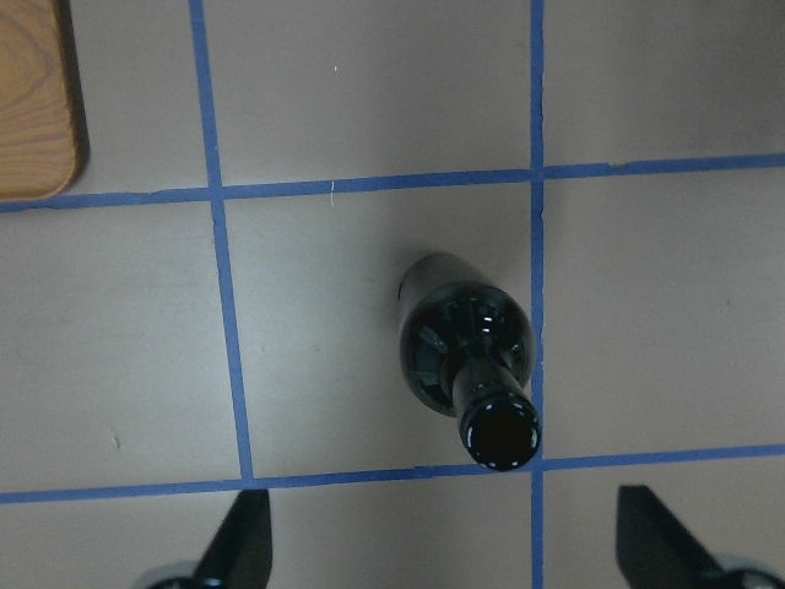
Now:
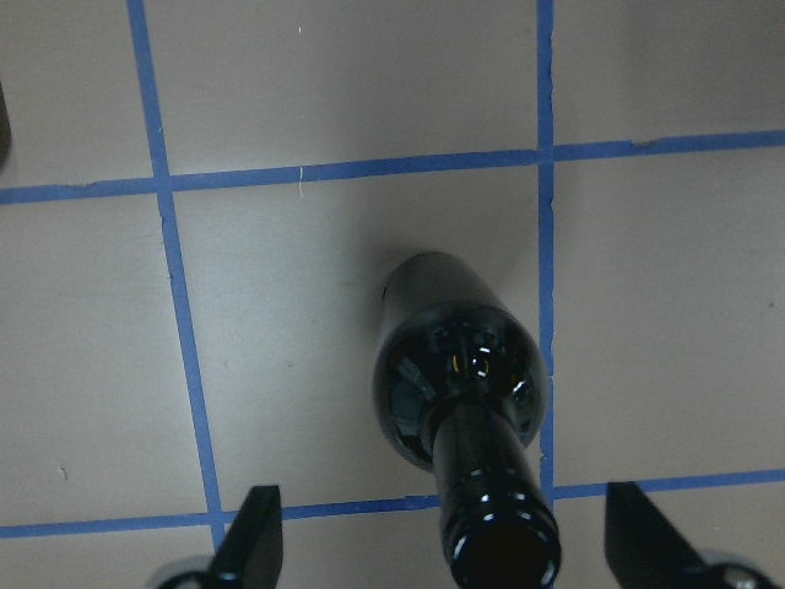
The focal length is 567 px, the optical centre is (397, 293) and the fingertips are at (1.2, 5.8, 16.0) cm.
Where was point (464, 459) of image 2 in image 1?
[473, 380]
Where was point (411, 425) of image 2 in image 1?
[432, 376]
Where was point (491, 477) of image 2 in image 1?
[492, 387]
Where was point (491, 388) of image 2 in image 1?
[493, 342]
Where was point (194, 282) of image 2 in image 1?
[238, 277]
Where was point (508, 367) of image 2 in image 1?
[506, 332]
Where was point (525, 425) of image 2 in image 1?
[518, 377]
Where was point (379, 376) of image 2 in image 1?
[404, 342]
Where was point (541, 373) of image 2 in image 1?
[531, 343]
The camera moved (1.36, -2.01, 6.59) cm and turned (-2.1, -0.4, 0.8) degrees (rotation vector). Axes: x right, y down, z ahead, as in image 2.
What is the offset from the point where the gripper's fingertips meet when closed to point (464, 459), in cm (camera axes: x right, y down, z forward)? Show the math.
Match in image 1: (473, 380)
Lens distortion: small
With the camera's turn undone = (473, 380) rotated by (2.1, 0.4, -0.8) degrees = (478, 358)
Disparity in y = 358 − 459 = -101 px
Pixels from centre = 358 − 293 = 65 px
Depth = (focal length × move down − pixels from centre × move ahead) ÷ disparity = (567 × (-2.01) − 65 × 6.59) ÷ (-101) = (-1139.67 − 428.35) ÷ (-101) = -1568.02 ÷ (-101) = 15.5 cm
Right of the camera = (x − centre x) × depth ÷ focal length = (464 − 397) × 15.5 ÷ 567 = 1.8 cm
Down from the camera = (y − centre y) × depth ÷ focal length = (459 − 293) × 15.5 ÷ 567 = 4.5 cm
Offset = (right, down, depth) − fingertips = (1.8, 4.5, 15.5) − (1.2, 5.8, 16.0) = (0.6, -1.3, -0.5) cm
Between the fingers? maybe
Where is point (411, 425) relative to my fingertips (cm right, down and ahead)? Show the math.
Match in image 1: (432, 376)
Lens distortion: small
With the camera's turn undone = (432, 376) rotated by (2.1, 0.4, -0.8) degrees = (437, 354)
Disparity in y = 354 − 425 = -71 px
Pixels from centre = 354 − 293 = 61 px
Depth = (focal length × move down − pixels from centre × move ahead) ÷ disparity = (567 × (-2.01) − 61 × 6.59) ÷ (-71) = (-1139.67 − 401.99) ÷ (-71) = -1541.66 ÷ (-71) = 21.7 cm
Right of the camera = (x − centre x) × depth ÷ focal length = (411 − 397) × 21.7 ÷ 567 = 0.5 cm
Down from the camera = (y − centre y) × depth ÷ focal length = (425 − 293) × 21.7 ÷ 567 = 5.1 cm
Offset = (right, down, depth) − fingertips = (0.5, 5.1, 21.7) − (1.2, 5.8, 16.0) = (-0.7, -0.7, 5.7) cm
Between the fingers? no
